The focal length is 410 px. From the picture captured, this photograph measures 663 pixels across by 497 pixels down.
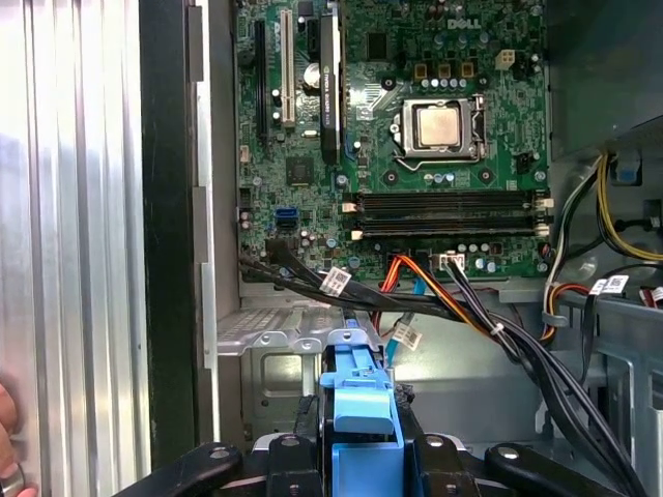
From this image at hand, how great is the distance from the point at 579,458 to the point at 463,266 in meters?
0.165

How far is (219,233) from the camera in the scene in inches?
10.48

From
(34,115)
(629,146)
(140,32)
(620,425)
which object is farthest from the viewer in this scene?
(34,115)

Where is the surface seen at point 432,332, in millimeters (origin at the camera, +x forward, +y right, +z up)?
(343, 84, -67)

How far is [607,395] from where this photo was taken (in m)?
0.324

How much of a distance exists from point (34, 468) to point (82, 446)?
0.044 m

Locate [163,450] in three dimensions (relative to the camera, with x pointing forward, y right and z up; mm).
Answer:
(165, -69, -80)

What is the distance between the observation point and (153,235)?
0.165 m

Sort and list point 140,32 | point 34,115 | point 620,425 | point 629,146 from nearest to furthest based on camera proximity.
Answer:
point 140,32 < point 629,146 < point 620,425 < point 34,115

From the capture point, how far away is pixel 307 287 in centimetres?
26.5

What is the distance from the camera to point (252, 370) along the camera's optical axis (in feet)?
1.106

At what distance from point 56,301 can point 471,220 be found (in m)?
0.344

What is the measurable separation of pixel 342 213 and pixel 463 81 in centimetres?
14.0

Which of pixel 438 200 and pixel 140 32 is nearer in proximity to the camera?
pixel 140 32

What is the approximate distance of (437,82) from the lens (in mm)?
322

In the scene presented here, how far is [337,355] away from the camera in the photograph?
173 millimetres

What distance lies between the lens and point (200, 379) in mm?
170

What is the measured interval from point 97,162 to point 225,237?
0.484ft

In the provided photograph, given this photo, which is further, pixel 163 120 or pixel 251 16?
pixel 251 16

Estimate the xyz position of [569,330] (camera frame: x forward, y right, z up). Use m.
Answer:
(0.292, 0.171, -0.056)

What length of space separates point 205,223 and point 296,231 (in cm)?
15.3

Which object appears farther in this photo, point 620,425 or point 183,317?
point 620,425

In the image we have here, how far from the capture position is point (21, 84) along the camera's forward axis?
13.29 inches
